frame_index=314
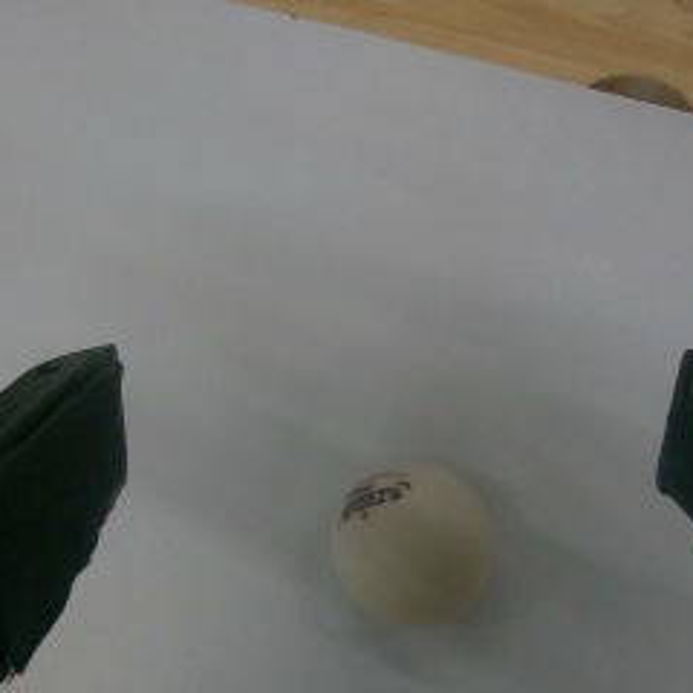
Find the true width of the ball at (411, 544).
3.8 cm

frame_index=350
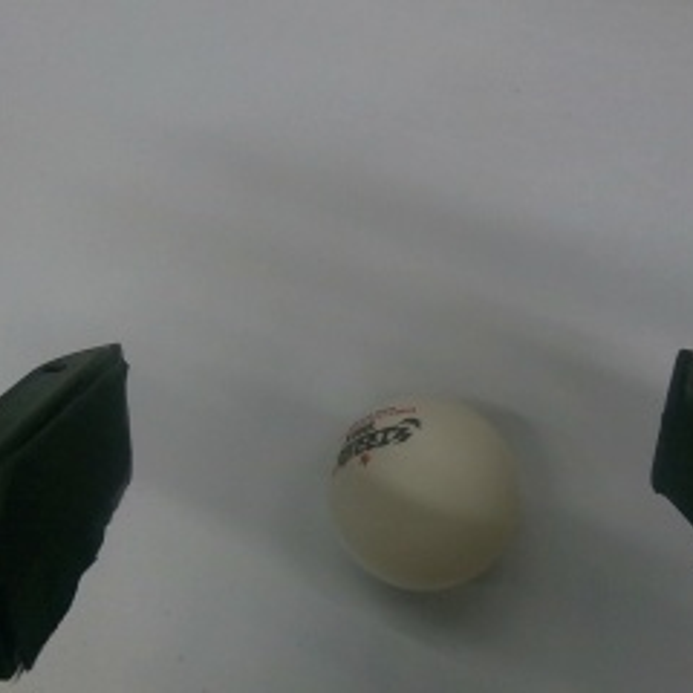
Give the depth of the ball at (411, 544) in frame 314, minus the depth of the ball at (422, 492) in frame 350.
2.5 cm

